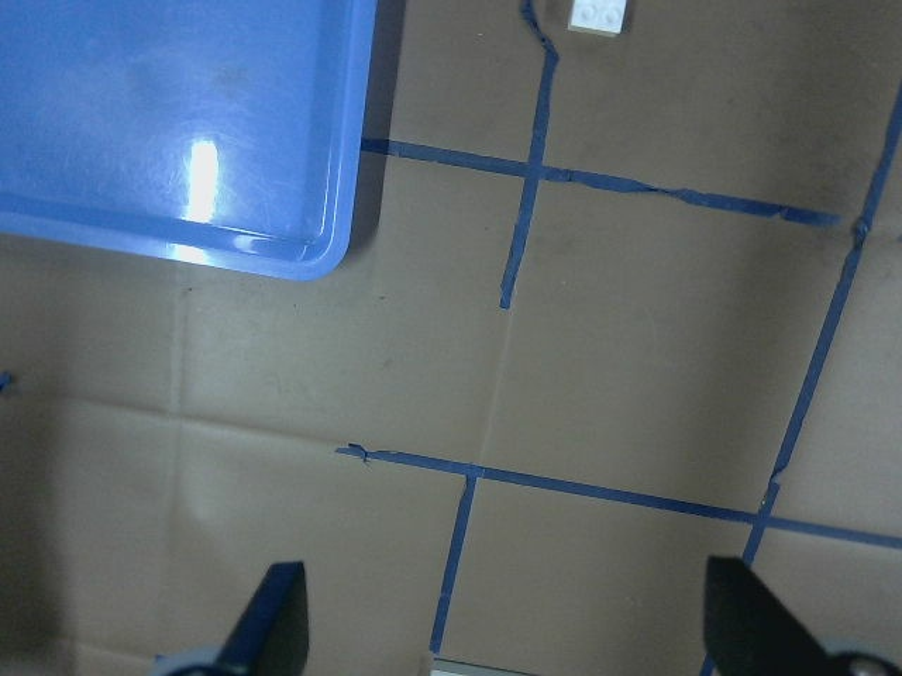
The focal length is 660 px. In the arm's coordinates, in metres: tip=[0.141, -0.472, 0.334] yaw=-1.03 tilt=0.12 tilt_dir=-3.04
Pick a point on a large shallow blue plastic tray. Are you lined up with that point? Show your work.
Large shallow blue plastic tray: at (183, 130)
Spot straight below the gripper: (493, 314)
Error right in the image: about -0.217 m
Error up in the image: about 0.138 m
Image right, in the arm's axes = (cos(yaw), sin(yaw)) = (cos(-1.03), sin(-1.03)) = (0.515, -0.857)
Image up, in the arm's axes = (-sin(yaw), cos(yaw)) = (0.857, 0.515)
Move = error right * image right + error up * image up = -0.217 * (0.515, -0.857) + 0.138 * (0.857, 0.515) = (0.007, 0.257) m
New position = tip + move = (0.141, -0.472) + (0.007, 0.257) = (0.148, -0.215) m
Length of the move = sqrt(0.007^2 + 0.257^2) = 0.257 m
Lined up (within 0.02 m)? 0.257 >= 0.02, so no
